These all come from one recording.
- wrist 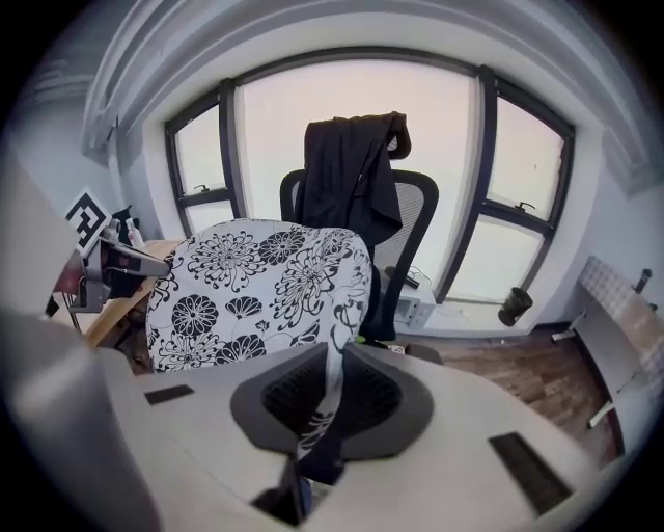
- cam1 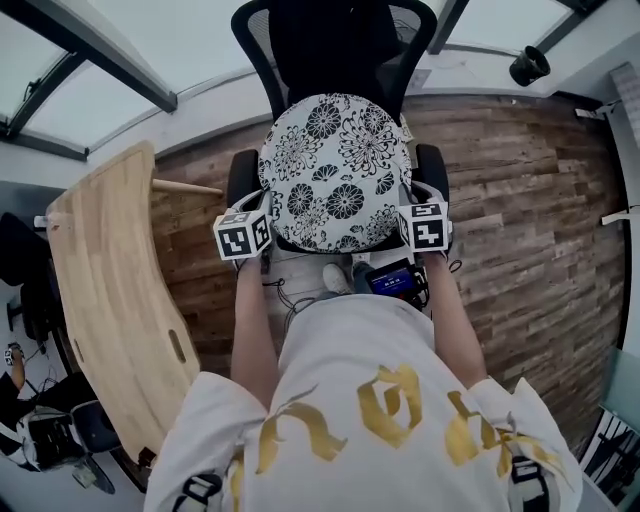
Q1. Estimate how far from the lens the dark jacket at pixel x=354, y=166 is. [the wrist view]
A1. That's 41.2 cm.

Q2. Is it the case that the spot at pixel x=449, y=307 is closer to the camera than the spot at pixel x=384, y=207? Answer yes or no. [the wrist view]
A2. no

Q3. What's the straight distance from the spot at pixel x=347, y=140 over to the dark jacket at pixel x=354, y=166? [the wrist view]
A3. Roughly 10.6 cm.

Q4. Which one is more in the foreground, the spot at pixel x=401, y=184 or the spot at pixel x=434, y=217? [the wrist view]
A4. The spot at pixel x=401, y=184, I think.

